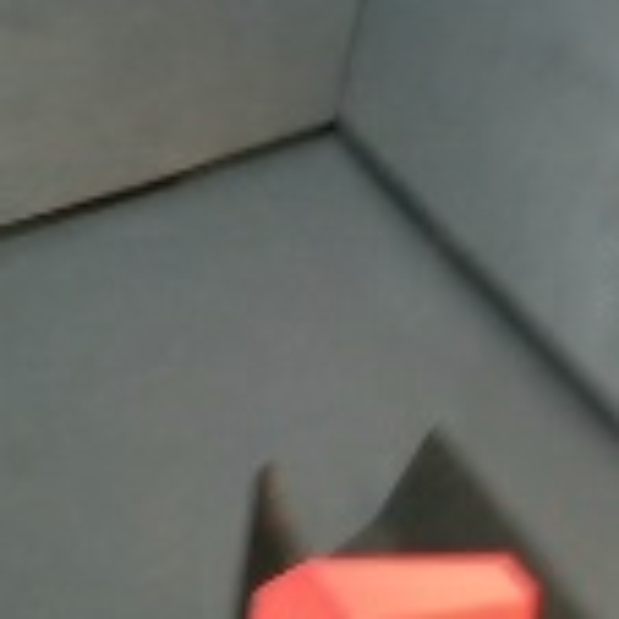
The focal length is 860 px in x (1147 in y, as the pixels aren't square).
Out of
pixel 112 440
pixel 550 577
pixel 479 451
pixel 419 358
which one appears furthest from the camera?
pixel 419 358

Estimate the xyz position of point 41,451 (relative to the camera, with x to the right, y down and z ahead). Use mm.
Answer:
(-111, 44, 377)

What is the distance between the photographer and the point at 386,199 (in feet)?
1.772

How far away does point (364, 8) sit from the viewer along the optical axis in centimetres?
58.0

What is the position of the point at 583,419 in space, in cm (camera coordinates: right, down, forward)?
(14.7, 4.4, 45.2)

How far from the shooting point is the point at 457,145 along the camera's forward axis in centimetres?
52.4

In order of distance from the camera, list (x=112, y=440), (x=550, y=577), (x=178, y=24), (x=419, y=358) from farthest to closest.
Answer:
(x=178, y=24) → (x=419, y=358) → (x=112, y=440) → (x=550, y=577)

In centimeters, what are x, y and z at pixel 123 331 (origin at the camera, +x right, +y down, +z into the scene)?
(-8.9, 0.7, 42.7)

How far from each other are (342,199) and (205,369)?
14.8 centimetres

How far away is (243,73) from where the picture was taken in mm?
526

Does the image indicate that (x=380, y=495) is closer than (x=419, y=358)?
Yes

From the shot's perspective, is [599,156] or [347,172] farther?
[347,172]

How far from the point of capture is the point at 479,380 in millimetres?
454

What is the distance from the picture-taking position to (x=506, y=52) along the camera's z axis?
0.524m

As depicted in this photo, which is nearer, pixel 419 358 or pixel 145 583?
pixel 145 583

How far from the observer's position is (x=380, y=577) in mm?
241

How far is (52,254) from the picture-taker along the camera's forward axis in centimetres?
45.1

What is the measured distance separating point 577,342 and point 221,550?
0.216 m

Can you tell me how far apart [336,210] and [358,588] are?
1.028 feet

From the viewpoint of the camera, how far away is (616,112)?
483 millimetres

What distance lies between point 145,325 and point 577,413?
0.749ft

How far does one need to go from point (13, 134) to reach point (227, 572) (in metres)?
0.208

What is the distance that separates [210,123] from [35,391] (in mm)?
171
